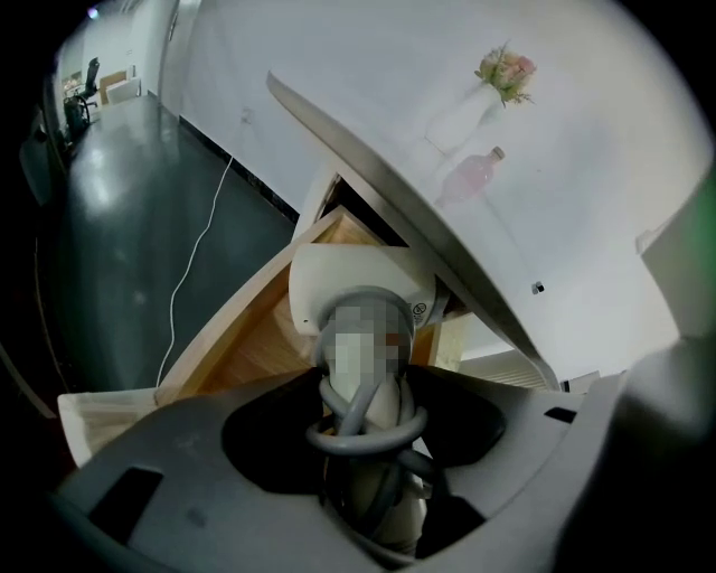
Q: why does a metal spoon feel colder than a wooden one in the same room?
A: metal conducts heat away from your hand faster than wood does.
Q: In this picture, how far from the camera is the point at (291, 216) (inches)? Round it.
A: 35 inches
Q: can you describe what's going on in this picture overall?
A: a gripper is holding a white appliance with a grey cord wrapped around it, right above an open wooden drawer. beside it is a white tabletop with some flowers and a pink bottle on it. a dark floor stretches off to the left, with an office chair far in the back.
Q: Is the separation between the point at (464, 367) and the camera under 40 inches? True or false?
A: true
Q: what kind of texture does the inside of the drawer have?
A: light brown wood grain
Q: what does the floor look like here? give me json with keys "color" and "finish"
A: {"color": "dark grey-green", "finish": "smooth and slightly shiny"}
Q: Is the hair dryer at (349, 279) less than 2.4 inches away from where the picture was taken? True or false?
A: false
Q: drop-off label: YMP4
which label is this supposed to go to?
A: it should go to YMP4.
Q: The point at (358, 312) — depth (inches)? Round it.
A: 4 inches
